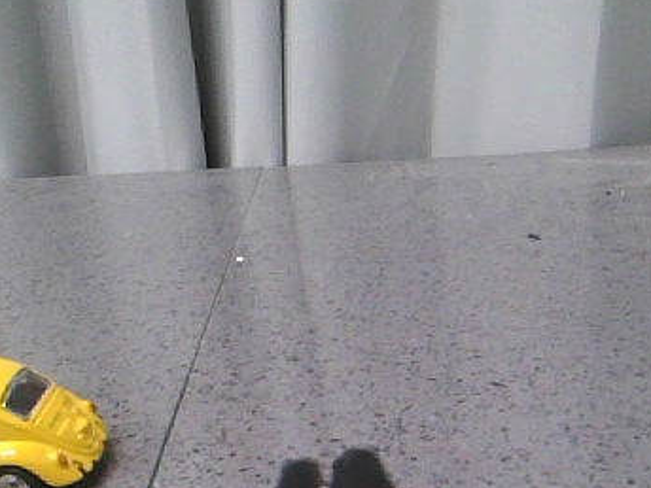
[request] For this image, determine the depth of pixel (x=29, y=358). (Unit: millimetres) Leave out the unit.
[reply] 406
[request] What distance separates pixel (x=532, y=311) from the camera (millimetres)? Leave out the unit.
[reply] 422
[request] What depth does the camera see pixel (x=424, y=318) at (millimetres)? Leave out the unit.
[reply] 422
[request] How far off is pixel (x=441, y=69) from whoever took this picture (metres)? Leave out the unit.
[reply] 0.706
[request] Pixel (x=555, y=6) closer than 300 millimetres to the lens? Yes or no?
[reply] No.
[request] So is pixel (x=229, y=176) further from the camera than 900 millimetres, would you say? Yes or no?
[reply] No.
